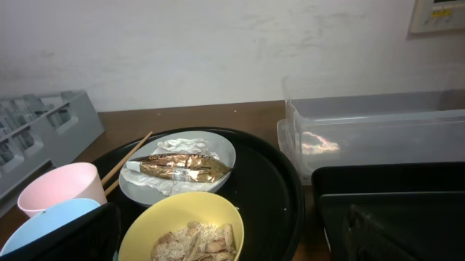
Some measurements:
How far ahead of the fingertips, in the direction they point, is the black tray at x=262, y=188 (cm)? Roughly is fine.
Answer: 20 cm
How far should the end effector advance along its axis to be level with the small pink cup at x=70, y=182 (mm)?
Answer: 158 mm
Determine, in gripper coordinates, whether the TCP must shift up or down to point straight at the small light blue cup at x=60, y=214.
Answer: down
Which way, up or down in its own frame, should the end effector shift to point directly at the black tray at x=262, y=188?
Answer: down
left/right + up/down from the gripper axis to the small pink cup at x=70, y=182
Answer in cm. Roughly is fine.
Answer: left by 20 cm / down by 10 cm
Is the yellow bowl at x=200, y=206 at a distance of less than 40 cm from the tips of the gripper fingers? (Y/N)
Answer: Y
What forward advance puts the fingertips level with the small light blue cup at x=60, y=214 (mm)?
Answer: 98 mm
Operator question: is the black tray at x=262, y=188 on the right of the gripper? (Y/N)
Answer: Y
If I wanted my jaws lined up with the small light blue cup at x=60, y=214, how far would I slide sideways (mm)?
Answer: left by 164 mm
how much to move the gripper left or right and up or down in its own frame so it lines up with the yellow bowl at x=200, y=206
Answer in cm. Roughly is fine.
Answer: left by 4 cm / down by 13 cm
